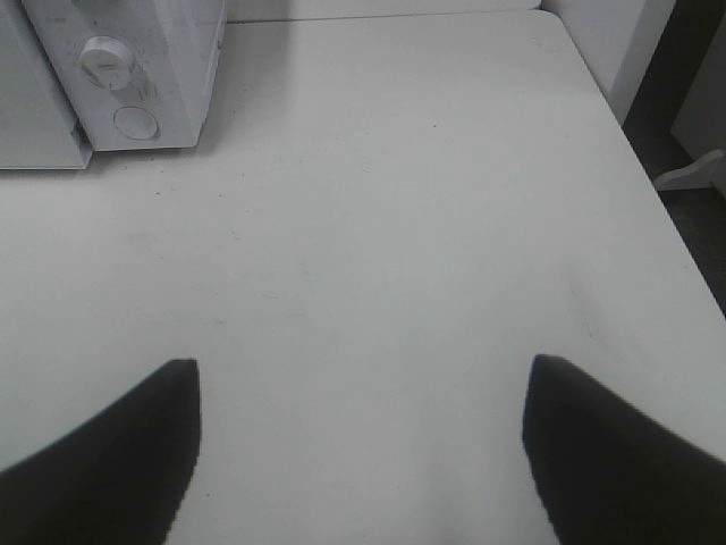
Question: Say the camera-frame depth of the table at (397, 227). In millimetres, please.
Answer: about 469 millimetres

